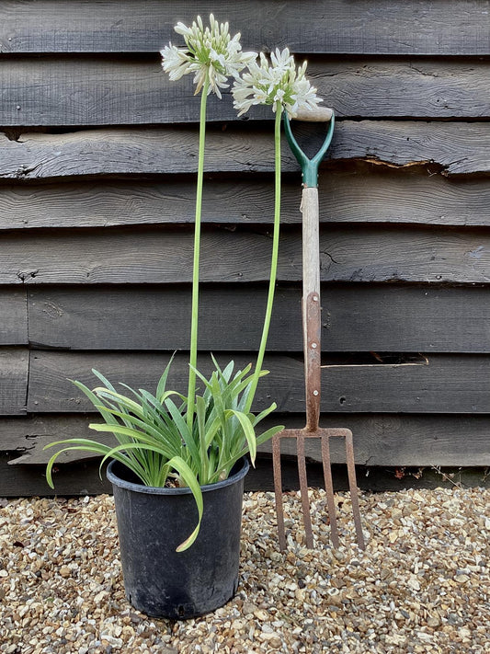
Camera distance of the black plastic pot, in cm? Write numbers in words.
One hundred fifty centimetres
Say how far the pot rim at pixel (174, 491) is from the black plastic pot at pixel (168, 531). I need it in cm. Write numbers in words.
Nine centimetres
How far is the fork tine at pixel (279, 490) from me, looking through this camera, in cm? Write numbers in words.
One hundred seventy-two centimetres
